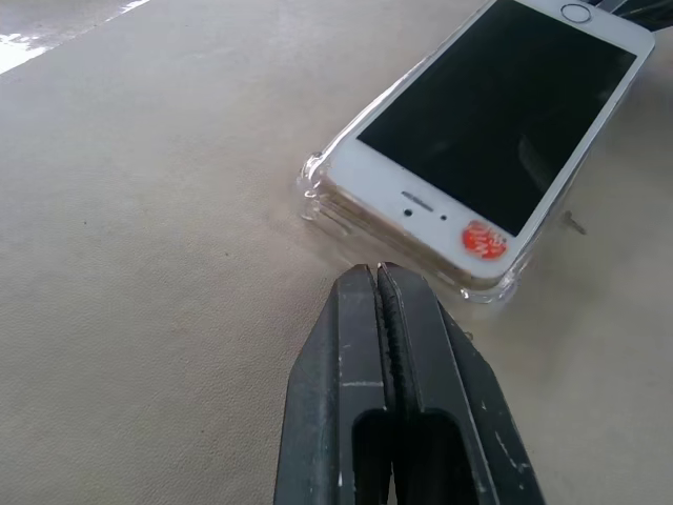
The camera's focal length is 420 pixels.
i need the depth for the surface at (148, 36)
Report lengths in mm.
141 mm
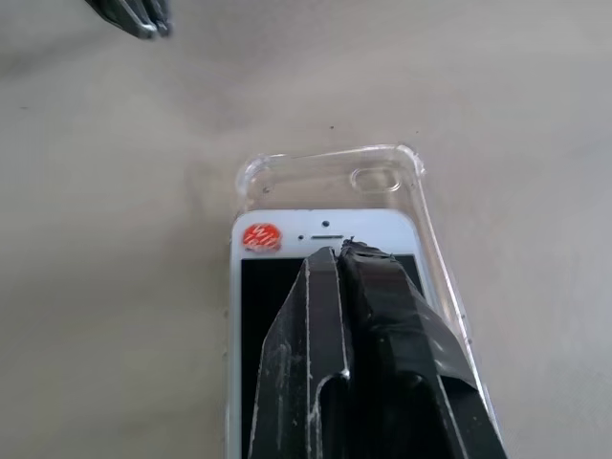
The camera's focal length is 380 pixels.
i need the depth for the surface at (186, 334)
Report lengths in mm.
99 mm
